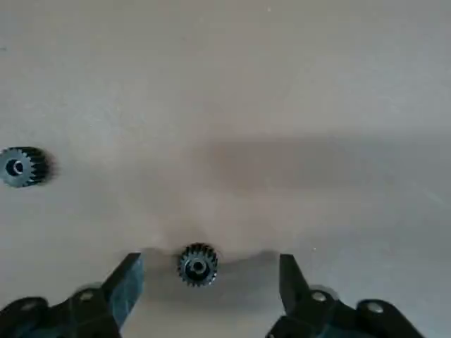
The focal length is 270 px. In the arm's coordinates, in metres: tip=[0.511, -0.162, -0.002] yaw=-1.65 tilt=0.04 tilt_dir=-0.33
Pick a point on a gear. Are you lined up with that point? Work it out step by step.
Gear: at (198, 260)
Spot straight below the gripper: (212, 261)
Error right in the image ≈ -0.007 m
Error up in the image ≈ 0.003 m
Image right, in the arm's axes = (cos(yaw), sin(yaw)) = (cos(-1.65), sin(-1.65)) = (-0.079, -0.997)
Image up, in the arm's axes = (-sin(yaw), cos(yaw)) = (0.997, -0.079)
Move = error right × image right + error up × image up = -0.007 × (-0.079, -0.997) + 0.003 × (0.997, -0.079) = (0.004, 0.007) m
Goal = tip + move = (0.511, -0.162) + (0.004, 0.007) = (0.515, -0.155) m
Distance to move = √(0.004² + 0.007²) = 0.008 m
Lined up (within 0.02 m)? 0.008 < 0.02, so yes
